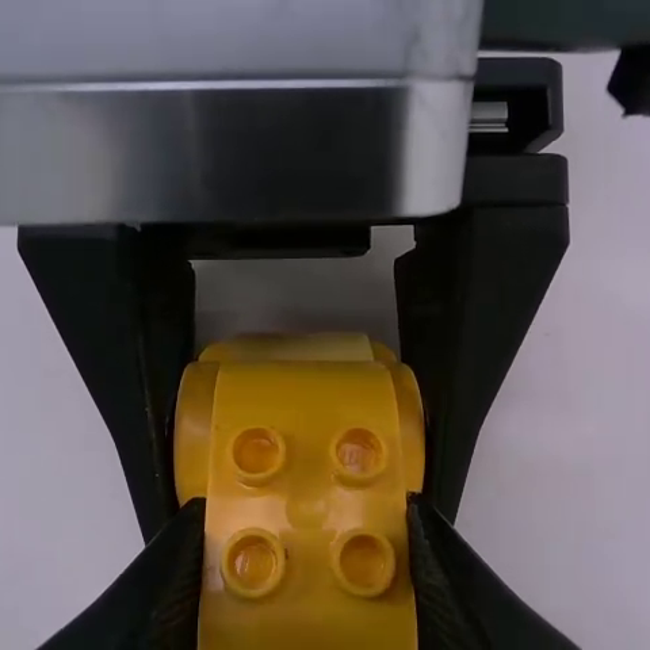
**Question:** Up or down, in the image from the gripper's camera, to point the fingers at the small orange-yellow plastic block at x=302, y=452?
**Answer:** Up.

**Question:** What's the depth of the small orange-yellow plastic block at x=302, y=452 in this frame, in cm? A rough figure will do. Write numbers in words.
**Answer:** Nine centimetres.

